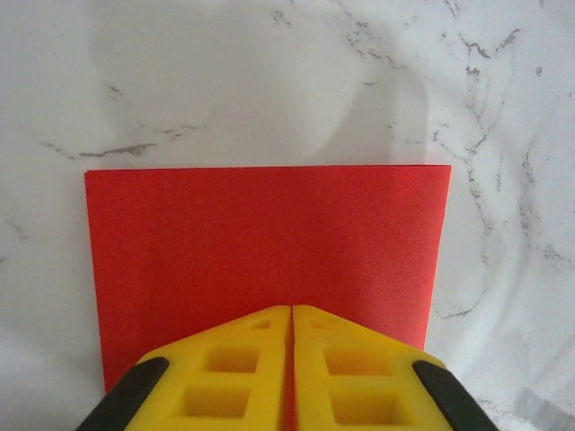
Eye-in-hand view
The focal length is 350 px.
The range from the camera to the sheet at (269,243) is 8.3cm.
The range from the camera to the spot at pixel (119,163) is 6.5cm.
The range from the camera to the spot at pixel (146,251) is 7.0cm.
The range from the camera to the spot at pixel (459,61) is 10.5cm.
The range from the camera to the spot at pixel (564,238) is 16.7cm.
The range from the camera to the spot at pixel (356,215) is 9.4cm.
